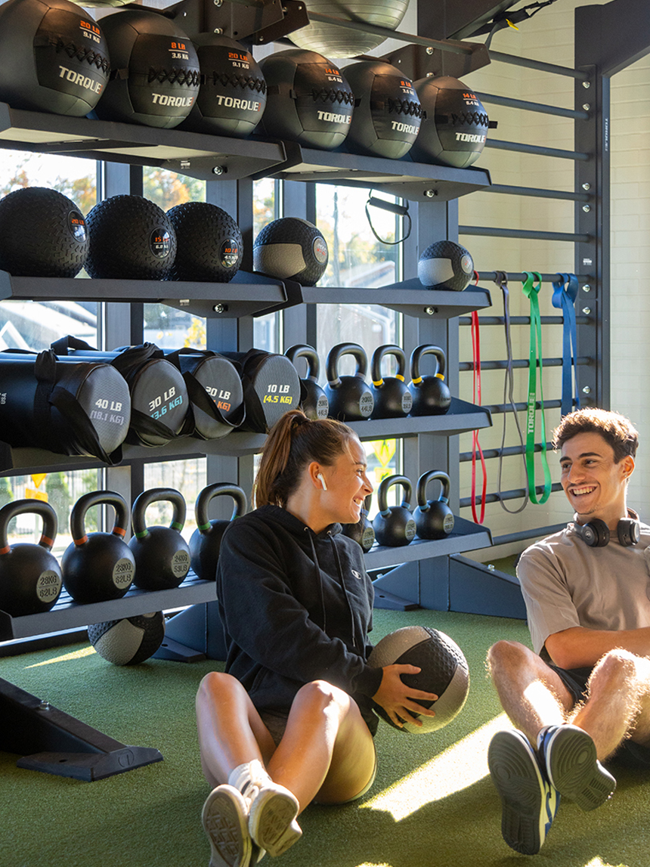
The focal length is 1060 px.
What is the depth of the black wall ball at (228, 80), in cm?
334.2
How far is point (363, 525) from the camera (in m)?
4.109
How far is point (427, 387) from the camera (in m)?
4.379
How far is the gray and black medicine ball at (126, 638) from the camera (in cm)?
383.2
